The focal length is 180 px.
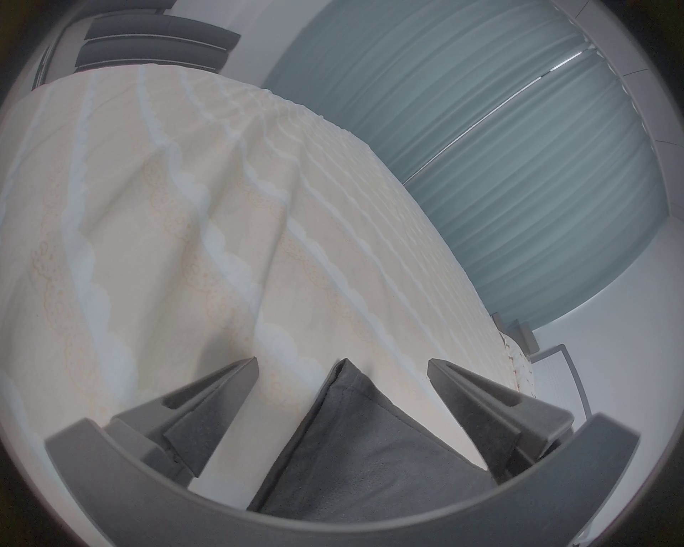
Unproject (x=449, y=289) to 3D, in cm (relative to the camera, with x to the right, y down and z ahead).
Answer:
(28.5, 4.1, 44.5)

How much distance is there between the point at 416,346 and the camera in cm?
19.7

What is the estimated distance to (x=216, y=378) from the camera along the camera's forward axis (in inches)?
2.38

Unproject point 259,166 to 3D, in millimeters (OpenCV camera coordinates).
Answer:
(-84, -110, 164)

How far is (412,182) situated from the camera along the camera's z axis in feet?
3.66

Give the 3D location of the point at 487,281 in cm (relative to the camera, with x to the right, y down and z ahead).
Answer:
(112.6, 6.2, 119.2)

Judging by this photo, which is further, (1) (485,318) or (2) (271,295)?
(1) (485,318)

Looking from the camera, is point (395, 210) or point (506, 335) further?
point (506, 335)

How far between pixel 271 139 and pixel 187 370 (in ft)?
0.91

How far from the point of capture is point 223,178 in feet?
0.40

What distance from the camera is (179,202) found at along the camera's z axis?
0.09 meters

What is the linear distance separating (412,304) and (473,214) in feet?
3.95

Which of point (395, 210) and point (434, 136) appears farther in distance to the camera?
point (434, 136)

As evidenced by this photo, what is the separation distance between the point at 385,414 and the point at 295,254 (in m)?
0.14

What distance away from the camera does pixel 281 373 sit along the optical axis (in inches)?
3.57

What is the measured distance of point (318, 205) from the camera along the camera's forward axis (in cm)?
20.4

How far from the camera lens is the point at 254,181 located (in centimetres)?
14.8

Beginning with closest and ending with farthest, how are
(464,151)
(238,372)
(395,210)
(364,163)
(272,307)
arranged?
(238,372) < (272,307) < (395,210) < (364,163) < (464,151)

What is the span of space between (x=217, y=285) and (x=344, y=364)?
93mm

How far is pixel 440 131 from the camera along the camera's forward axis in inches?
35.23

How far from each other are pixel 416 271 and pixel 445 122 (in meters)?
1.20

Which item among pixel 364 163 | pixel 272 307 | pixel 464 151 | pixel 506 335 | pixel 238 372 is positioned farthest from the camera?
pixel 506 335

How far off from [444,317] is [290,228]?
30.9cm
